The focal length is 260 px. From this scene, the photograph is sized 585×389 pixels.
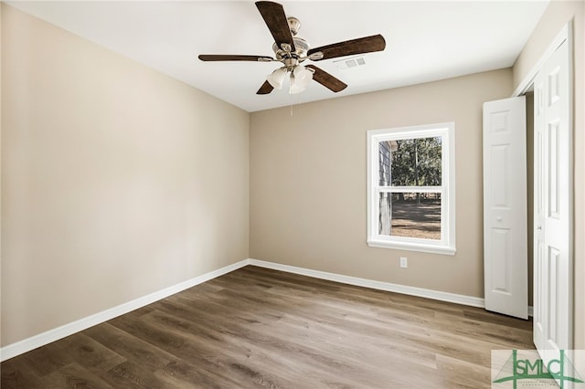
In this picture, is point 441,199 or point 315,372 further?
point 441,199

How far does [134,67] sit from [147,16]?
36.8 inches

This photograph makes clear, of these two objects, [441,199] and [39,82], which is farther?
[441,199]

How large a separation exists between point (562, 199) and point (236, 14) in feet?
8.60

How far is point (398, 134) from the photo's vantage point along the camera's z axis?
3.48 meters

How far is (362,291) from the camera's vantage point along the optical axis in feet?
11.3

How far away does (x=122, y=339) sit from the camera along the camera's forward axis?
2312 millimetres

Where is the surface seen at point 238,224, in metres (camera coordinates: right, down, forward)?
(-0.92, 0.50, 4.45)

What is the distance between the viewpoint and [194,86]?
11.6 ft

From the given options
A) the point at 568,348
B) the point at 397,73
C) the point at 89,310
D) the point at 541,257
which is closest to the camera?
the point at 568,348

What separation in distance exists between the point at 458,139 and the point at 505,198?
826 mm

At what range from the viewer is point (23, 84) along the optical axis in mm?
2094

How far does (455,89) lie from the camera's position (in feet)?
10.2

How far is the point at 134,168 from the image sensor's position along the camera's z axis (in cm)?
290

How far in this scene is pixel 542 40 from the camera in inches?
79.3

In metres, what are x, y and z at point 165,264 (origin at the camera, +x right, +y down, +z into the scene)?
(-1.56, 0.86, 3.25)

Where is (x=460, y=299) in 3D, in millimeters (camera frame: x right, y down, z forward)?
(1961, 1224, 3084)

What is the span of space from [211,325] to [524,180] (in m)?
3.42

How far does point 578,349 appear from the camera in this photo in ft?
4.94

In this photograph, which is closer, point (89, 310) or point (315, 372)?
point (315, 372)

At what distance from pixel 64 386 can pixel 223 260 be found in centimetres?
243

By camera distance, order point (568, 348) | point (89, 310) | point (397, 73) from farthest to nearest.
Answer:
1. point (397, 73)
2. point (89, 310)
3. point (568, 348)

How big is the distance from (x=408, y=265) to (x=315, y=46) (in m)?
2.79
